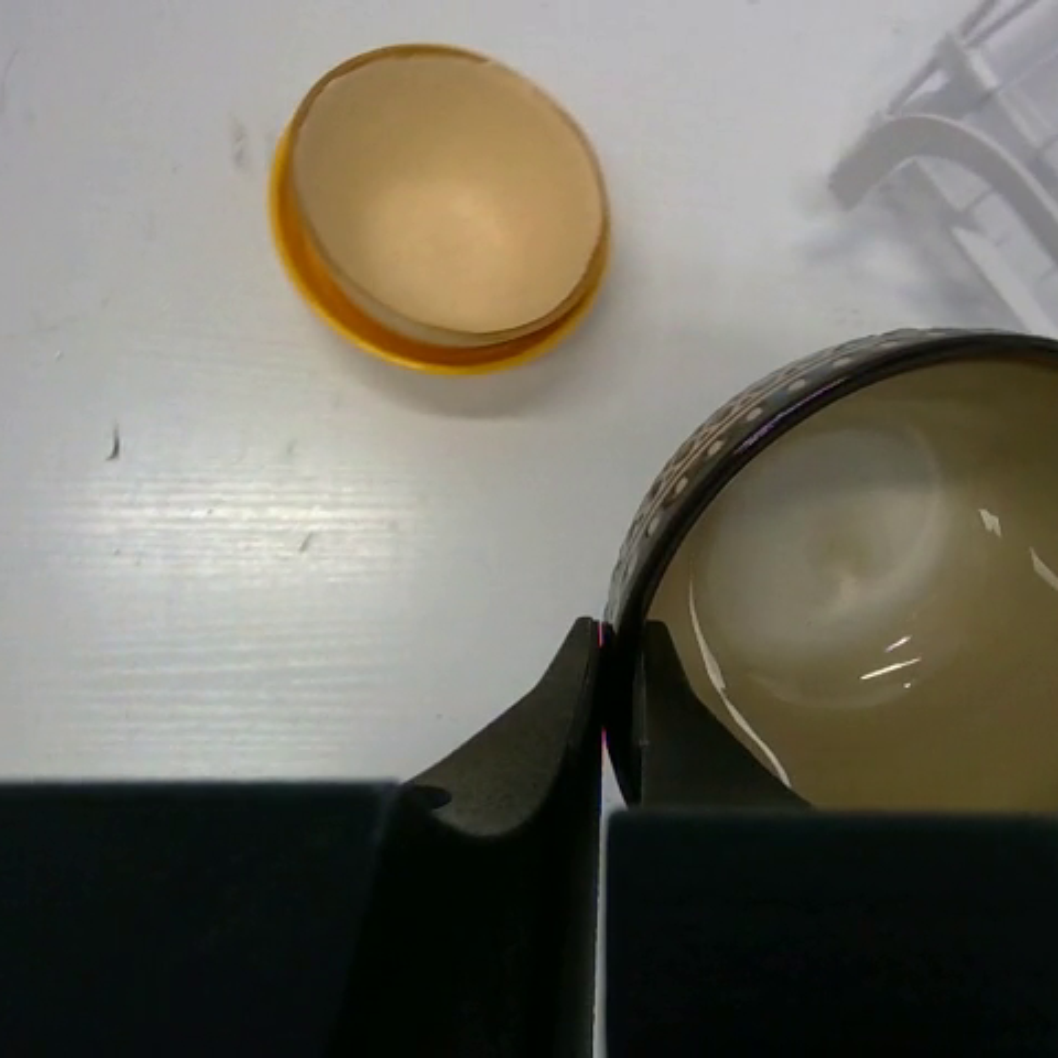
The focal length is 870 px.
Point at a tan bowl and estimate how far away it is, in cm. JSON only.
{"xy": [435, 188], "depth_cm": 35.0}
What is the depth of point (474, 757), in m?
0.086
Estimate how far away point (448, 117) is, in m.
0.329
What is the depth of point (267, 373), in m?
0.348
